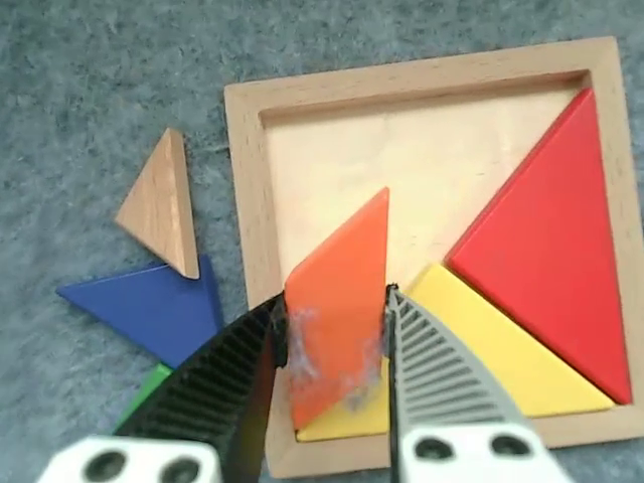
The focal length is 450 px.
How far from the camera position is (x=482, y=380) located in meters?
0.089

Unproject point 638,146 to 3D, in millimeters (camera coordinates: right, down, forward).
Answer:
(101, -30, 145)

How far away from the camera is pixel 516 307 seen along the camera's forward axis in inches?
5.33

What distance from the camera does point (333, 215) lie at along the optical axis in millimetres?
146

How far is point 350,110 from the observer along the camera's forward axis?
5.73 inches

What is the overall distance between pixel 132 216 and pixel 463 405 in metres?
0.109

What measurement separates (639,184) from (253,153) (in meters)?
0.122

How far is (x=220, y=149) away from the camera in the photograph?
0.150 meters

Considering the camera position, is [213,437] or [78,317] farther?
[78,317]

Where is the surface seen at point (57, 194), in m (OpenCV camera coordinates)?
(-0.087, -0.016, 0.151)

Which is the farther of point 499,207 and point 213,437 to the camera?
point 499,207

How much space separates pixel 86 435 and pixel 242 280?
71 millimetres

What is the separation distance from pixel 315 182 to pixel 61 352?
0.100m

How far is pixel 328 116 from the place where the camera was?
14.6 cm

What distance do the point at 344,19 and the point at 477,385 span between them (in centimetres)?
12.0

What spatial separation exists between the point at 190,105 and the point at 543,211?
0.381 feet

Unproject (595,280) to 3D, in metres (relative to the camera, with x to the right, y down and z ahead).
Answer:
(0.081, 0.011, 0.135)

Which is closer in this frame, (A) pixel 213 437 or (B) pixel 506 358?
(A) pixel 213 437

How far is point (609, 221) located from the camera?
13.5 cm

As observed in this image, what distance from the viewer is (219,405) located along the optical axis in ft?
0.288

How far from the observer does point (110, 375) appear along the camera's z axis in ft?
0.489
